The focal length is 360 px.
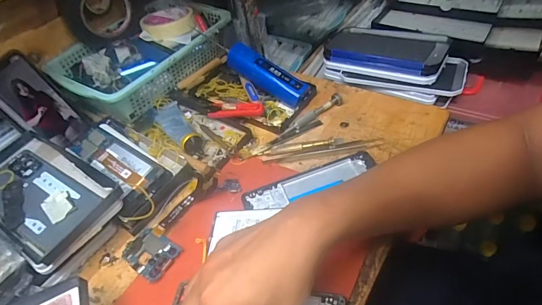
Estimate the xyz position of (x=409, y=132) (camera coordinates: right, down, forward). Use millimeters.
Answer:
(180, -26, 461)

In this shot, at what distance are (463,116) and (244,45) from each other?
33.3 centimetres

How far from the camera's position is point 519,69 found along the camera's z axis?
516 millimetres

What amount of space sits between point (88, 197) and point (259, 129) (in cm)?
23.1

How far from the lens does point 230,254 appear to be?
28.1 cm

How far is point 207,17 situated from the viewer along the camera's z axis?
62.1 cm

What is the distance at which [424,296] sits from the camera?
0.524 m

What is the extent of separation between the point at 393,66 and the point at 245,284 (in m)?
0.389

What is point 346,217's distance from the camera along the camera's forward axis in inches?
10.74

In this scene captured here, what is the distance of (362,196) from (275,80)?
26.5cm

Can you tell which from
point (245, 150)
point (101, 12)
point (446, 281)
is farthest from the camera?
point (101, 12)

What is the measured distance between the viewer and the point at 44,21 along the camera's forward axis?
1.740 feet

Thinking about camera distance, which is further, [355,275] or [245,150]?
[245,150]

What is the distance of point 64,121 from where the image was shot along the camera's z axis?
494 millimetres

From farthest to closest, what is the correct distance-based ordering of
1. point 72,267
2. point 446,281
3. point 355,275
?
point 446,281
point 72,267
point 355,275

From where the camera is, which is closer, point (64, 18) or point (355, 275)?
point (355, 275)

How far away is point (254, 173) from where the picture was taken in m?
0.444

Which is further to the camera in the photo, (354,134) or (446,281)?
(446,281)

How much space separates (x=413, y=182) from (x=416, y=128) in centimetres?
18.5

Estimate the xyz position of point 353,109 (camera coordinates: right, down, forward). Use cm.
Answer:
(11.7, -6.1, 50.8)

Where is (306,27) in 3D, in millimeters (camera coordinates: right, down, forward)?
(82, -286, 820)

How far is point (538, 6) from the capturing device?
57.3 centimetres

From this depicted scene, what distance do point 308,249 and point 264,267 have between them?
0.035 meters
